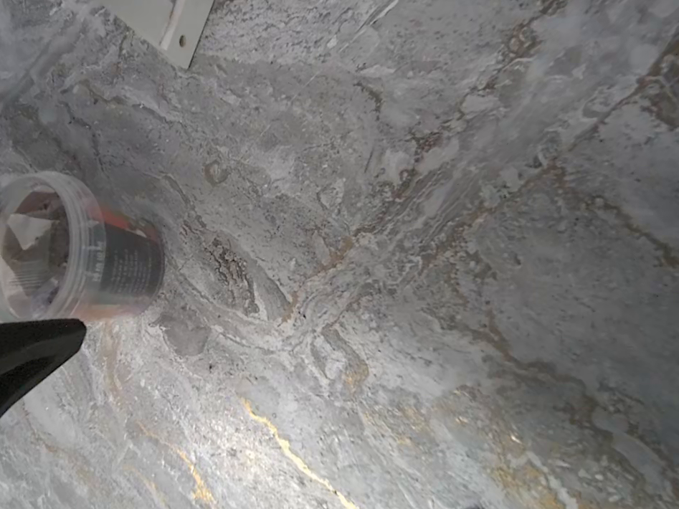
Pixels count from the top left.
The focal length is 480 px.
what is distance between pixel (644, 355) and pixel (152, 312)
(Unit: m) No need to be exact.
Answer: 0.20 m
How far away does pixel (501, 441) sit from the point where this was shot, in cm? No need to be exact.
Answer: 19 cm
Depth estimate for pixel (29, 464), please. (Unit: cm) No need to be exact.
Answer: 25 cm
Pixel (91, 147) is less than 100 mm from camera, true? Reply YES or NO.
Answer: NO
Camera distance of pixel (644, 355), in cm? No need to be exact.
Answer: 18 cm
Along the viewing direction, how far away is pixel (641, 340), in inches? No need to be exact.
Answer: 7 in
